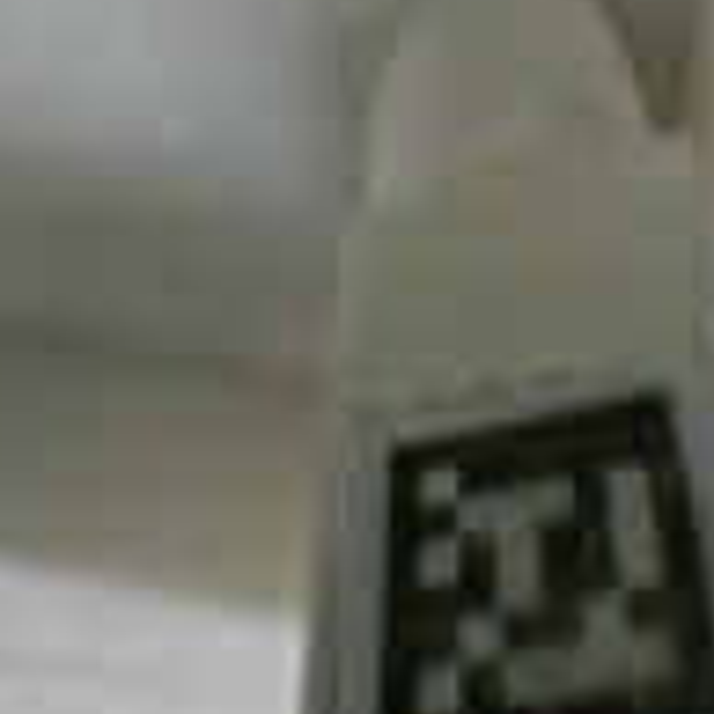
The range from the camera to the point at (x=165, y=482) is 131mm.
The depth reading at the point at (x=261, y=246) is 138mm.
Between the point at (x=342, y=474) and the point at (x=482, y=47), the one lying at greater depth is the point at (x=482, y=47).
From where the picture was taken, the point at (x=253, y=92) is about 132mm away.
